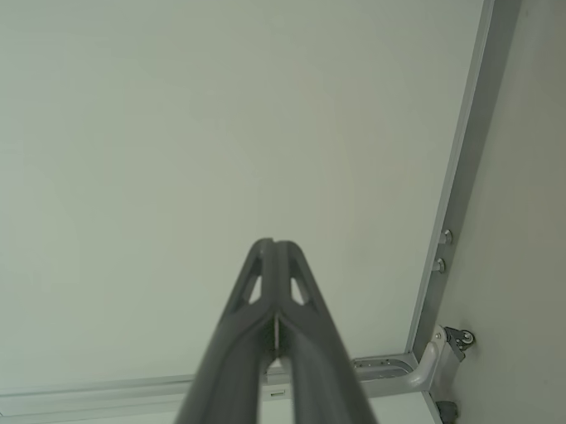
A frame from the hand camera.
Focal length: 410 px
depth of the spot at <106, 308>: 0.987 m.
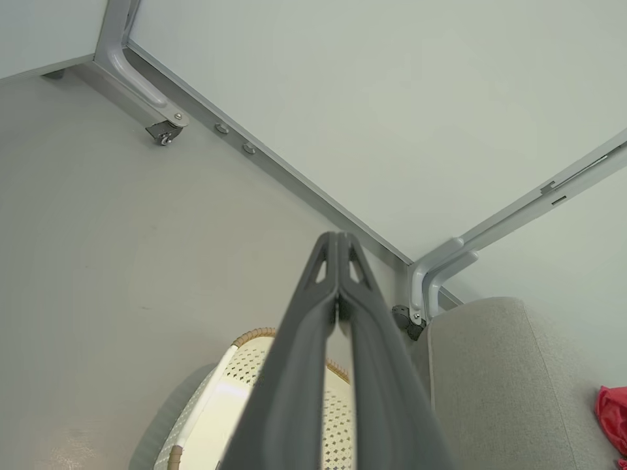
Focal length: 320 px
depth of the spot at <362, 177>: 0.868 m.
